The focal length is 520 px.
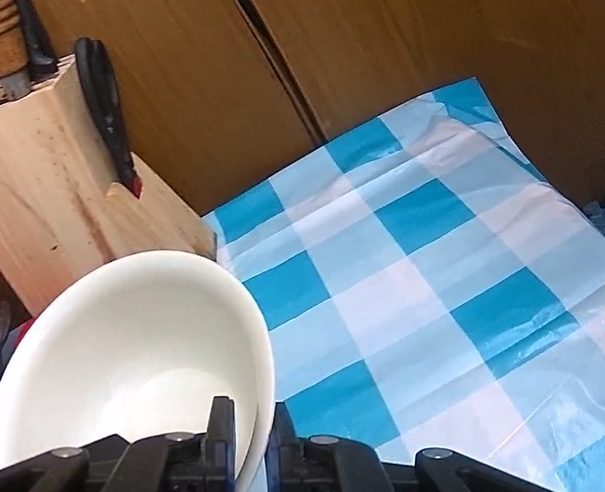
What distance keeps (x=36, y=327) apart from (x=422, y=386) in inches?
7.48

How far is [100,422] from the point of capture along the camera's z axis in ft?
0.57

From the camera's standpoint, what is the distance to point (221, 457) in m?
0.10

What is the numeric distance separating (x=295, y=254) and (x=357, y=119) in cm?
14.7

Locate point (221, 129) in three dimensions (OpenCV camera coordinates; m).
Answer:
(-0.066, -0.098, 0.429)

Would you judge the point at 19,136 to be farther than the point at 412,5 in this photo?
No

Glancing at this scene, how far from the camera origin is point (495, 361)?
25.6cm

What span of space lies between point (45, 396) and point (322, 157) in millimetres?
330

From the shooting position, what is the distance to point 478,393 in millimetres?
247

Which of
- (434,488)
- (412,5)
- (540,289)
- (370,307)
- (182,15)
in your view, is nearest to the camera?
(434,488)

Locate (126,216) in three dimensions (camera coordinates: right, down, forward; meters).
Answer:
(-0.118, -0.021, 0.340)

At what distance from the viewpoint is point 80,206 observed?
0.33 metres

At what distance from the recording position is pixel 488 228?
1.062ft

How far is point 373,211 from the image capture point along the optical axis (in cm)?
38.1

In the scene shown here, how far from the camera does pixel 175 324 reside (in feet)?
0.57

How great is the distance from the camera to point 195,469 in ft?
0.30

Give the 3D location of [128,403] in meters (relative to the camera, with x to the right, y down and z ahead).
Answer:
(-0.063, 0.057, 0.177)

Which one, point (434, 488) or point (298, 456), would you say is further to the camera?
point (298, 456)

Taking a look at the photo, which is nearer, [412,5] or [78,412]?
[78,412]

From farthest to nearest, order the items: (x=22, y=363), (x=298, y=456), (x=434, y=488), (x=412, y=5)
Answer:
(x=412, y=5) > (x=22, y=363) > (x=298, y=456) > (x=434, y=488)

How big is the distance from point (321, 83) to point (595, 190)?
41.0cm

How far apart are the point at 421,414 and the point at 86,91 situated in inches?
10.37

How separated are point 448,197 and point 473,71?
17.2 cm
